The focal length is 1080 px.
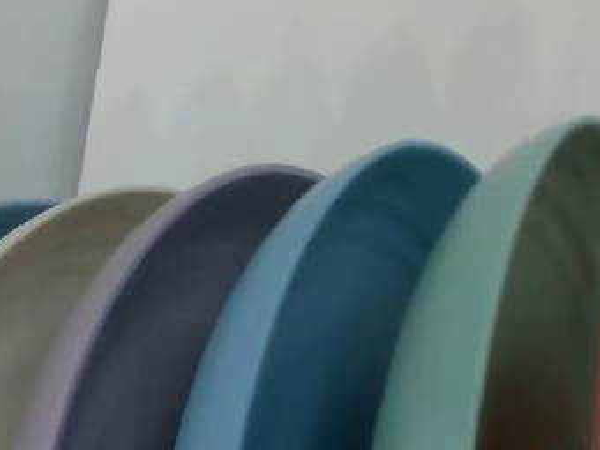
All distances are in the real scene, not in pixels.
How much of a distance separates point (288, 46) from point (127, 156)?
0.083 metres

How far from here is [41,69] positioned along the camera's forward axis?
19.31 inches

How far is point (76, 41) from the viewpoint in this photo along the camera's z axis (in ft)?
1.601

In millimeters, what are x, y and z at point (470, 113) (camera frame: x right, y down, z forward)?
(62, -40, 394)

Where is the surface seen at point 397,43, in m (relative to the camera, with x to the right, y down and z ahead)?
(0.037, -0.069, 0.414)

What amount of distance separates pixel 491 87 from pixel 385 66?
0.044 m

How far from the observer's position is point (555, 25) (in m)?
0.386

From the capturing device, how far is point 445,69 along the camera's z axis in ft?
1.320

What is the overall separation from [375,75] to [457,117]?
0.039m

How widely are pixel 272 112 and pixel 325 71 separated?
2.7 centimetres

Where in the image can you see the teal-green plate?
(445, 408)

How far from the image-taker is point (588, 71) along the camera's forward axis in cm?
37.7

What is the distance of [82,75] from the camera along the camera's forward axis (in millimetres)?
484

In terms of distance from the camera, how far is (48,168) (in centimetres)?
47.4

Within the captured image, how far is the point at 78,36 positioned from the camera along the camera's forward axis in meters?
0.489
